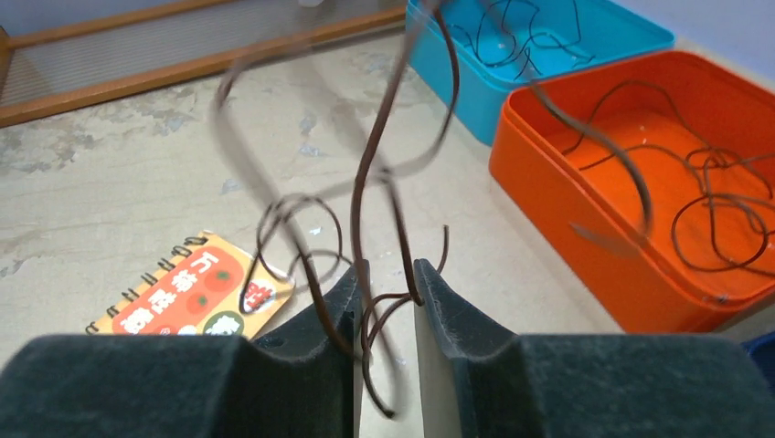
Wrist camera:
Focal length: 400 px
In the picture, does the path from the glossy orange tray at pixel x=663, y=297 to the blue tray at pixel x=588, y=32 go down or up?

up

left or right: which way should the glossy orange tray at pixel x=663, y=297 move to be centred horizontally in the shot?

left

Which lateral side of the fingertips, as seen in the photo, is the blue tray at pixel x=588, y=32 on?

right

Imagine the robot picked up the blue tray at pixel x=588, y=32 and placed it at the glossy orange tray at pixel x=663, y=297. Would it have moved the object closer to the camera or farther from the camera?

closer

